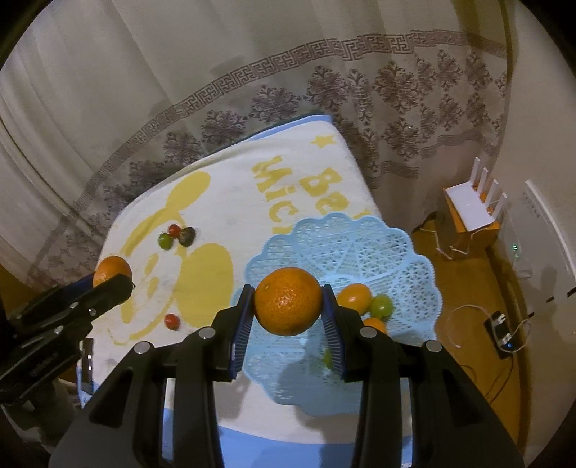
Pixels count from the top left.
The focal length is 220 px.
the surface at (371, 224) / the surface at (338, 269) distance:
7 centimetres
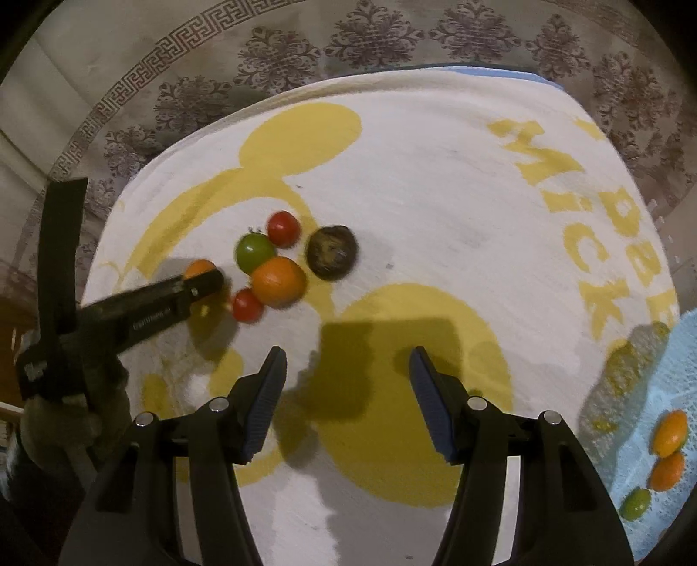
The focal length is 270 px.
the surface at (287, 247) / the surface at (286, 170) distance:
9 centimetres
